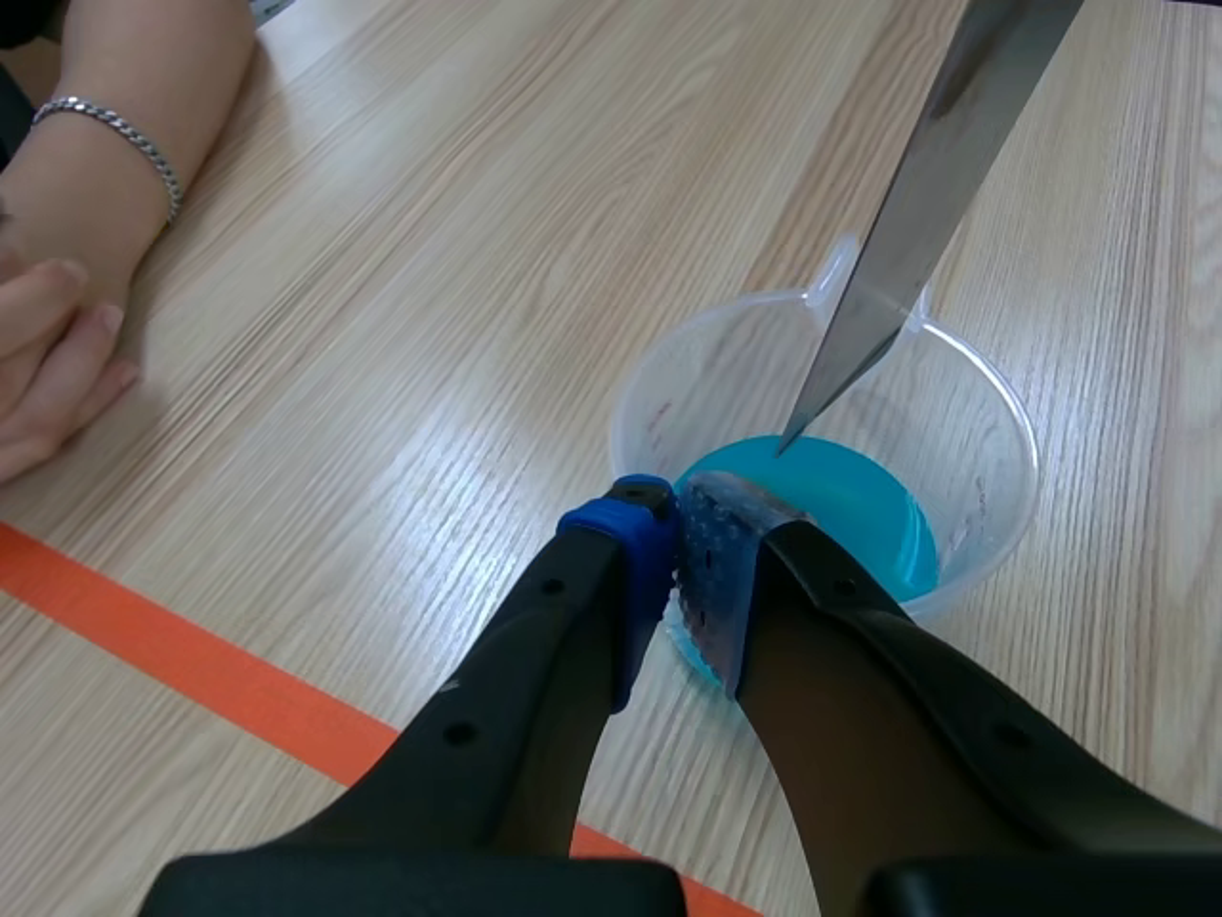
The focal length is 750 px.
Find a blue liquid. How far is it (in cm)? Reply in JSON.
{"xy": [860, 505], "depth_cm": 22.2}
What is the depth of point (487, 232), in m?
0.355
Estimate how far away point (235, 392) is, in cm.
31.1
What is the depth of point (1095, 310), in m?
0.297
